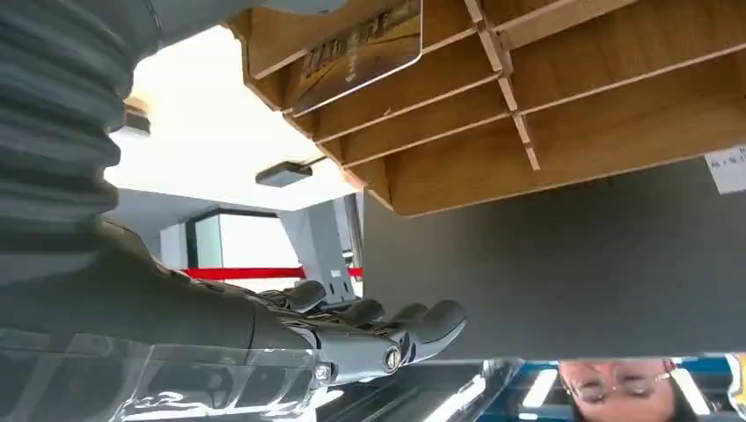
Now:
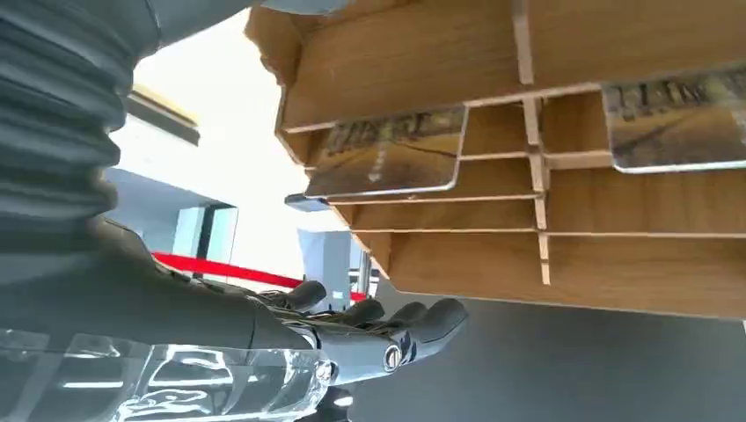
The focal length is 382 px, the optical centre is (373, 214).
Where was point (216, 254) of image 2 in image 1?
[207, 262]
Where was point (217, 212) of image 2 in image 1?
[198, 224]
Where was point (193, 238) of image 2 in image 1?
[181, 254]
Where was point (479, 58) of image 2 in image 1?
out of view
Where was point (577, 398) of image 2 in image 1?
[583, 279]
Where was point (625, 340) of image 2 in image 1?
[615, 214]
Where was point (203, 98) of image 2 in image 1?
[149, 78]
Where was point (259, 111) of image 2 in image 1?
[211, 80]
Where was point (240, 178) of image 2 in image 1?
[210, 166]
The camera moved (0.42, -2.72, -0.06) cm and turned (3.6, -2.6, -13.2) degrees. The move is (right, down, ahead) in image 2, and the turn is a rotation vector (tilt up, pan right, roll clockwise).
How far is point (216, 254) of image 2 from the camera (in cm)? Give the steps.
Match in image 1: (207, 262)
Lens distortion: small
Without the rotation = (207, 262) rotated by (-3.6, 2.6, 13.2) degrees = (217, 248)
Shift in y = 248 - 254 = -6 px, too small to triangulate
Depth ~ 348.6 cm
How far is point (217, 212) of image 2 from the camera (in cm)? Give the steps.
Match in image 1: (198, 224)
Lens distortion: small
Without the rotation = (198, 224) rotated by (-3.6, 2.6, 13.2) degrees = (218, 210)
Shift in y = 210 - 212 = -2 px, too small to triangulate
Depth ~ 365.6 cm
